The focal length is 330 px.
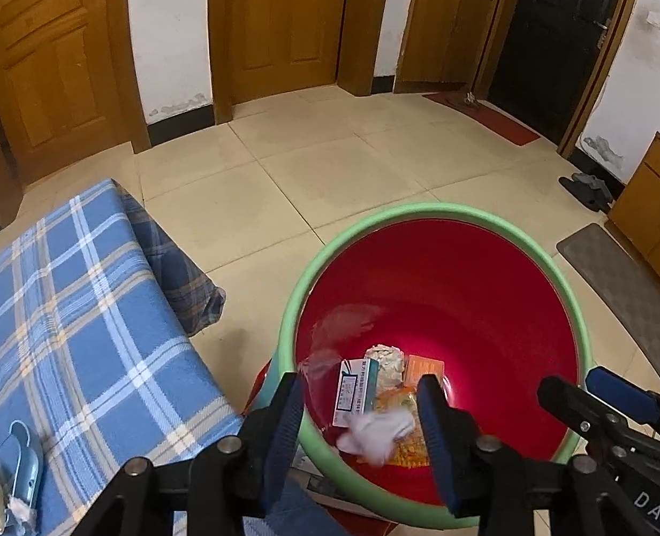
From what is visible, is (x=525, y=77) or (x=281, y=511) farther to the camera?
(x=525, y=77)

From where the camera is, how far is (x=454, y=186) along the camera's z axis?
4.189ft

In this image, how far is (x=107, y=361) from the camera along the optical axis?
16.3 centimetres

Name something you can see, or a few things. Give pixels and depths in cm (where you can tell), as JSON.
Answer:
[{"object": "bucket", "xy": [438, 519], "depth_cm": 13.4}, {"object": "bench", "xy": [74, 329]}, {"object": "white knotted cloth", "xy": [379, 434], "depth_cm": 32.9}]

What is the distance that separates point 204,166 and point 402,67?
1.451 meters

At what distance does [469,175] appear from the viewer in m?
1.355

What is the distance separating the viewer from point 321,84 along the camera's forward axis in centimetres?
197.8

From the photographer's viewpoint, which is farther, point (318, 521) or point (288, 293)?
point (288, 293)

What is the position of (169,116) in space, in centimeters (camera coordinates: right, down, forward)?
(-81.8, -76.8, 139.2)

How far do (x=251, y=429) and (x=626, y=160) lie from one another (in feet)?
7.434

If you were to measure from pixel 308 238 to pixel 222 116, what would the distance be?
1.034 metres

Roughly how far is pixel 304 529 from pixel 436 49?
2466 mm

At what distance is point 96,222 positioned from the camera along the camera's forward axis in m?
0.245

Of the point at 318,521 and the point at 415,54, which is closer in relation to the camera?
the point at 318,521

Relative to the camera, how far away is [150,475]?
0.062 metres

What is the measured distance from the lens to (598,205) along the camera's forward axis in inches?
51.62

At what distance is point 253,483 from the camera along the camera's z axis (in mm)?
64

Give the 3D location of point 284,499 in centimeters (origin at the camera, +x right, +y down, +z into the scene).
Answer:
(-2.4, 10.5, 12.3)
